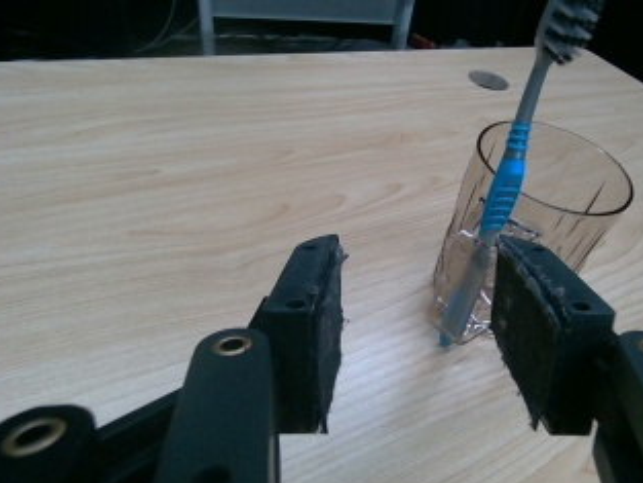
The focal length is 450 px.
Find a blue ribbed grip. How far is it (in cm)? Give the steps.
Location: (504, 190)
Edges: (488, 237), (528, 125)
Size in pixels = sqrt((528 - 488)**2 + (237 - 125)**2) = 119 px
Actual size ~ 5.0 cm
Depth = focal length * actual size / size in pixels = 450 * 5.0 / 119 = 18.9 cm
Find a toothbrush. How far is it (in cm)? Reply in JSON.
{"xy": [568, 21], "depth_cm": 14.2}
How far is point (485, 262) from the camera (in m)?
0.197
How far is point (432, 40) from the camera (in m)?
2.319
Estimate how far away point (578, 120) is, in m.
0.490
